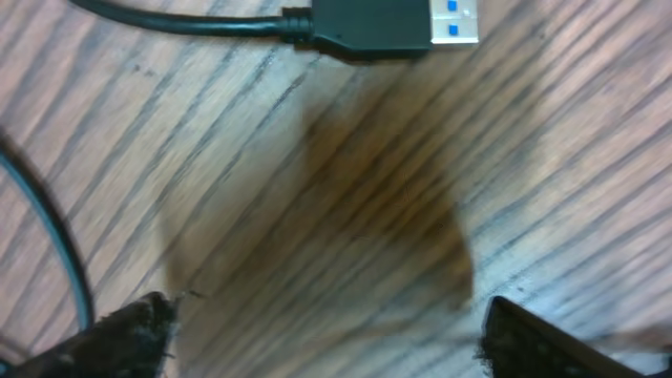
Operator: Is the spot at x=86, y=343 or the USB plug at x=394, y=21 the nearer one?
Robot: the spot at x=86, y=343
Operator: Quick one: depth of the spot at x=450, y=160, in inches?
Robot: 3.9 in
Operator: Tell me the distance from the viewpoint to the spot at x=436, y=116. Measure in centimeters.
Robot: 9.6 cm
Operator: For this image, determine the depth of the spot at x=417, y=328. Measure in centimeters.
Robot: 11.1 cm
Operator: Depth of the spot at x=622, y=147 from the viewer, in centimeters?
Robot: 9.4 cm
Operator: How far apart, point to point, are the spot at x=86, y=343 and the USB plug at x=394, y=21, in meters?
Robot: 0.098 m
